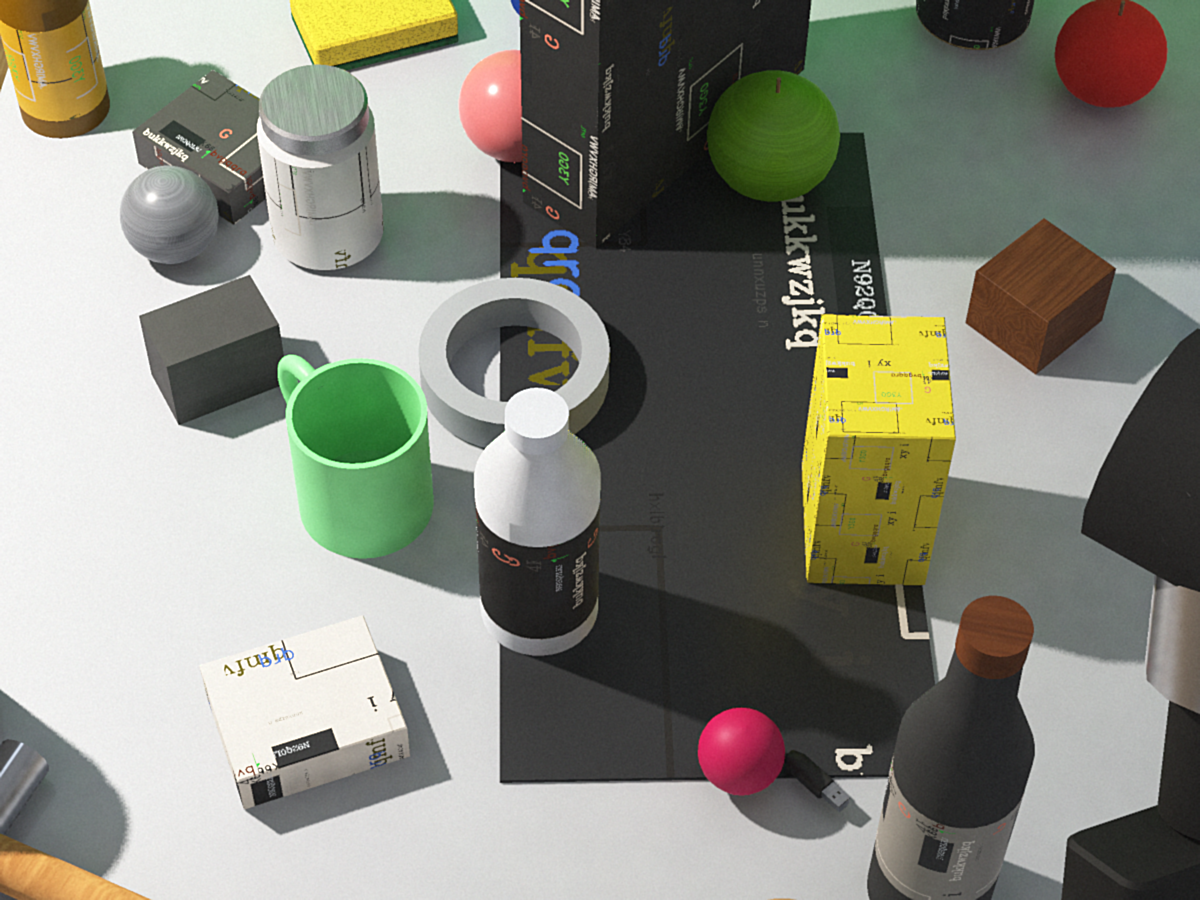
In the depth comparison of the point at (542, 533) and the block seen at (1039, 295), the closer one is the point at (542, 533).
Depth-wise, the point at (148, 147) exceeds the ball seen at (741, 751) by 0.27 m.
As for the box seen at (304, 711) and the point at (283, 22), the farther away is the point at (283, 22).
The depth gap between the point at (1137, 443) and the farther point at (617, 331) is 0.58 m.
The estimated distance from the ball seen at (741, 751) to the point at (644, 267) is 0.35 m.
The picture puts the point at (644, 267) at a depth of 1.40 m.
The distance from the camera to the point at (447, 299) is 1.35 m.
